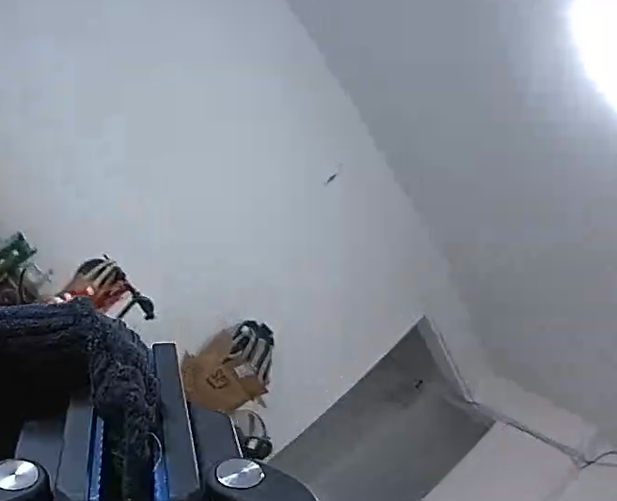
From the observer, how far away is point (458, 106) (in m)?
2.608

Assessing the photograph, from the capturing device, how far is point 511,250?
122.72 inches

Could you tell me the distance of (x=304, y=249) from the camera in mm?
3265

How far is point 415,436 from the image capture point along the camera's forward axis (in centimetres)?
436.2

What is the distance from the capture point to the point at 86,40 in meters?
2.469

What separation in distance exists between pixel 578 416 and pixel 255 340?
243.2cm

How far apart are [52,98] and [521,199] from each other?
7.591 feet

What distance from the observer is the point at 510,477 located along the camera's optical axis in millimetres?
3826

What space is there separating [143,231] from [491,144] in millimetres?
1748

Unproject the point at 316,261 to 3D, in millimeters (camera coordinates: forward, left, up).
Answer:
(3318, -47, -64)

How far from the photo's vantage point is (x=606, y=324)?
288.3 centimetres

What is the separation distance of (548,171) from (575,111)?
16.39 inches

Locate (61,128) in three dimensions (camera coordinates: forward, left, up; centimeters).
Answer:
(249.8, 113.5, 57.5)

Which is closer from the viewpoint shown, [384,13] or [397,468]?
[384,13]

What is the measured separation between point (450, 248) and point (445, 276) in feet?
1.073

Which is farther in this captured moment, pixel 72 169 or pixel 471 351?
pixel 471 351

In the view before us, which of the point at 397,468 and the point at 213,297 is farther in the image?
the point at 397,468

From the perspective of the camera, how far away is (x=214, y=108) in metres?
2.848

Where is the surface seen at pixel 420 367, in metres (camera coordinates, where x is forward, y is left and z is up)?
(4.233, -0.864, -0.854)

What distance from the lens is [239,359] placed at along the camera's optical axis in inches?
118.68

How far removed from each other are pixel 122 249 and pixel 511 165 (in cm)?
193.4
